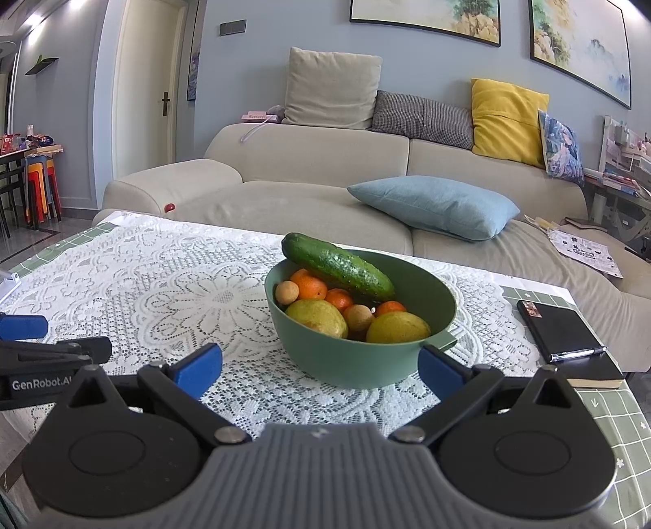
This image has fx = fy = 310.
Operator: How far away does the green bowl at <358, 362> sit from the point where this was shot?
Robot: 23.7 cm
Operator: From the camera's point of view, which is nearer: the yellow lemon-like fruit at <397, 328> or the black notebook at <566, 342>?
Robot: the yellow lemon-like fruit
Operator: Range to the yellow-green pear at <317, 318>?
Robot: 29.4 cm
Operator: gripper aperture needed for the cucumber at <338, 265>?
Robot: 3.7 cm
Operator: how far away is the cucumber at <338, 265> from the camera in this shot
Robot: 32.9 cm
